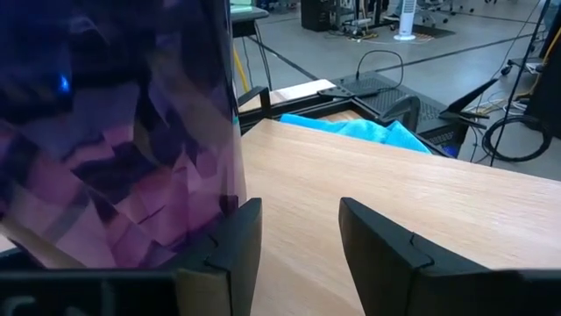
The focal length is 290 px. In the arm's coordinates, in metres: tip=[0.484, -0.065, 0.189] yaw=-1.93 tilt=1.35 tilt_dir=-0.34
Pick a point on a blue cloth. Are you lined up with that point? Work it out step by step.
Blue cloth: pixel (392, 135)
Where the gripper would land if lowered straight down: (312, 287)
Offset right in the picture ≈ 0.144 m
Offset up in the picture ≈ 0.293 m
Picture right, in the arm's axes = (cos(yaw), sin(yaw)) = (cos(-1.93), sin(-1.93)) = (-0.352, -0.936)
Picture up, in the arm's axes = (-sin(yaw), cos(yaw)) = (0.936, -0.352)
Move = offset right × picture right + offset up × picture up = 0.144 × (-0.352, -0.936) + 0.293 × (0.936, -0.352) = (0.224, -0.238) m
Goal = tip + move = (0.484, -0.065) + (0.224, -0.238) = (0.708, -0.303) m
Distance to move = √(0.224² + (-0.238)²) = 0.327 m
Lined up (within 0.02 m)? 0.327 ≥ 0.02, so no
